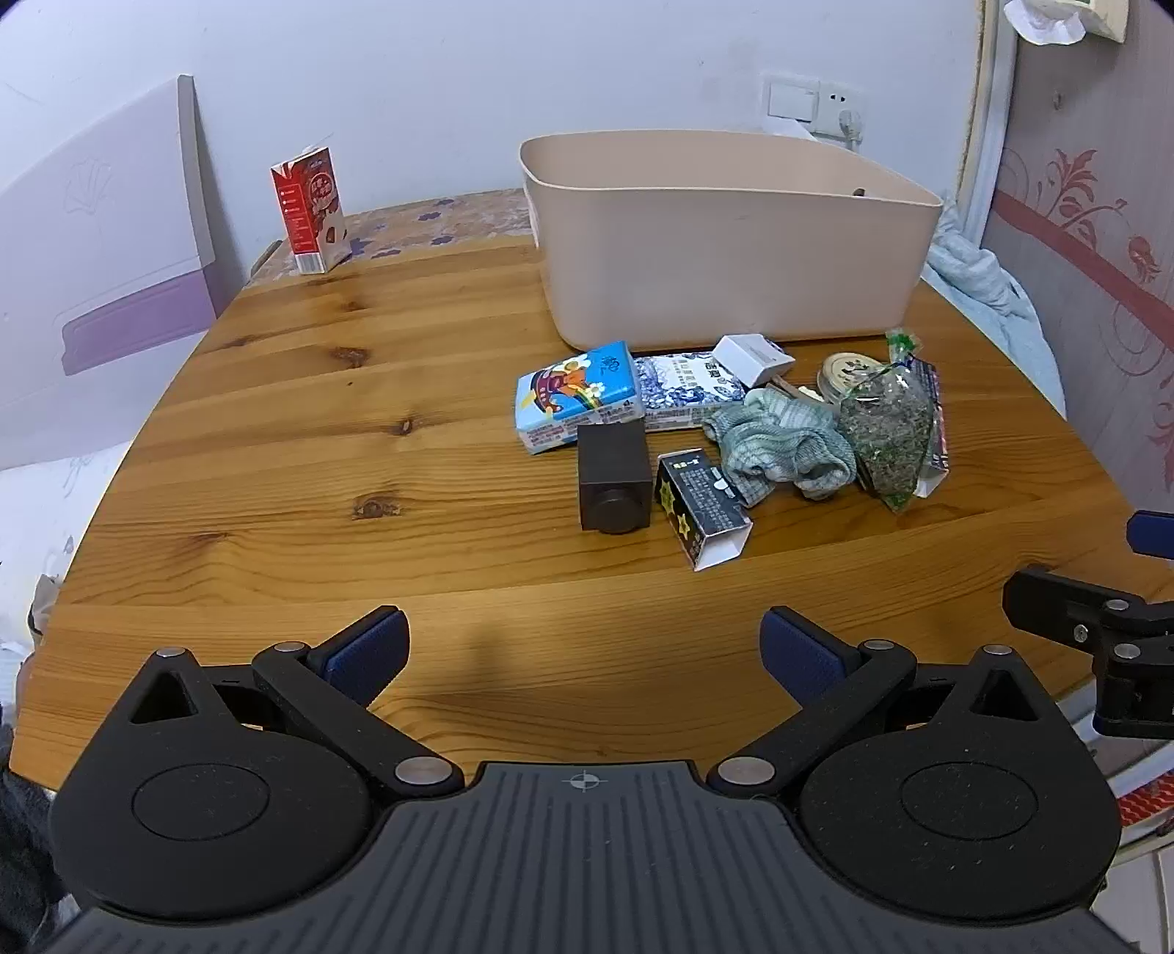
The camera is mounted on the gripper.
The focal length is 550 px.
To grasp the dark cube seen at (613, 452), the gripper must open about 0.032 m.
The dark box seen at (711, 525) is approximately 0.031 m in width.
As far as I can tell, the dark box seen at (711, 525) is 0.225 m from the camera.
Between the red milk carton seen at (307, 194) and the dark cube seen at (613, 452), the object deeper in the scene is the red milk carton.
Physically, the dark cube seen at (613, 452) is about 0.051 m in length.
The length of the dark box seen at (711, 525) is about 0.055 m.
